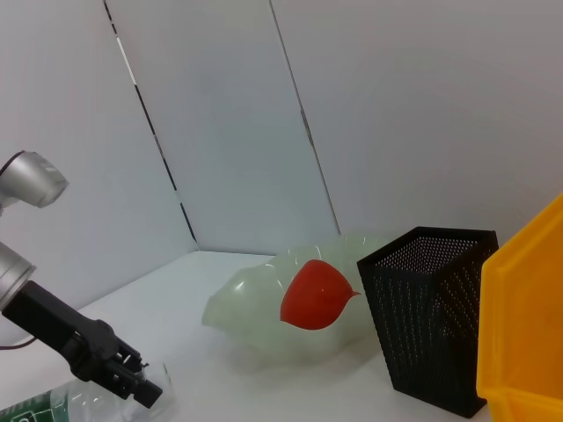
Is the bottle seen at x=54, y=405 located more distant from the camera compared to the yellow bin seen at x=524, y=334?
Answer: Yes
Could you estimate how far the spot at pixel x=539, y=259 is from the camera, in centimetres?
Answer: Approx. 33 cm
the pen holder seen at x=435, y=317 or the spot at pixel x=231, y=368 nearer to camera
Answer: The pen holder seen at x=435, y=317
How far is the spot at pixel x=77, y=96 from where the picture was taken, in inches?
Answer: Approx. 35 in
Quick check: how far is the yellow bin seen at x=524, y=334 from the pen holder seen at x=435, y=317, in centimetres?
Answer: Approx. 6 cm
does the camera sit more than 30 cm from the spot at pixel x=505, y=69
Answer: Yes
